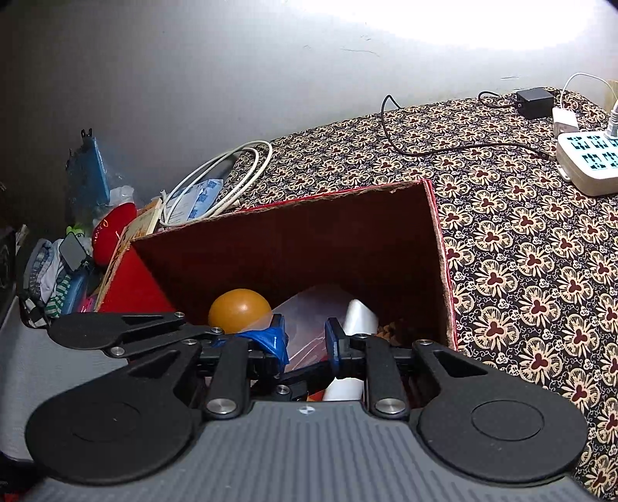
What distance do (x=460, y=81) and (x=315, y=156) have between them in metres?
0.31

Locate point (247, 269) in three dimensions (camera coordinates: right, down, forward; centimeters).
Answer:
(-5.7, 1.6, 26.3)

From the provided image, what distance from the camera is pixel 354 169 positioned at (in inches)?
15.98

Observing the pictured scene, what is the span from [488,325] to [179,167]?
2.366ft

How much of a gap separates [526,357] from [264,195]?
412mm

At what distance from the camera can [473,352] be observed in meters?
0.20

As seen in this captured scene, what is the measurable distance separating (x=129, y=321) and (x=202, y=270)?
5.60 inches

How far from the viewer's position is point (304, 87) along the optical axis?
478 mm

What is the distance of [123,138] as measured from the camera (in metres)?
0.60

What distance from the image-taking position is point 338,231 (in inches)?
8.17

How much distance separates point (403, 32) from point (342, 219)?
40.7 cm

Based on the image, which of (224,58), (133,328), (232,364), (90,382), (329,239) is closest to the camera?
(90,382)

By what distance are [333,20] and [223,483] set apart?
54.3cm

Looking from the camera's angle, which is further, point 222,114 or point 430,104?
point 222,114

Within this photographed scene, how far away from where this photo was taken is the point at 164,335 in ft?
0.43

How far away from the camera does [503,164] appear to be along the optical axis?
0.30m

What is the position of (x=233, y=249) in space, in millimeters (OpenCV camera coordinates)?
(-65, -2, 244)

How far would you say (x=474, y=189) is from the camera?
300 mm

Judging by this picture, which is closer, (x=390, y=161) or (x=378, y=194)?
(x=378, y=194)

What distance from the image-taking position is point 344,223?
200mm

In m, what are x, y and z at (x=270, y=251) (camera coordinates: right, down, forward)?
(-0.031, -0.001, 0.238)

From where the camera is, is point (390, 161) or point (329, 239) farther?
point (390, 161)

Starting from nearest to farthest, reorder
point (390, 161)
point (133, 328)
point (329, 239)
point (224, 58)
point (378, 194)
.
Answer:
1. point (133, 328)
2. point (378, 194)
3. point (329, 239)
4. point (390, 161)
5. point (224, 58)
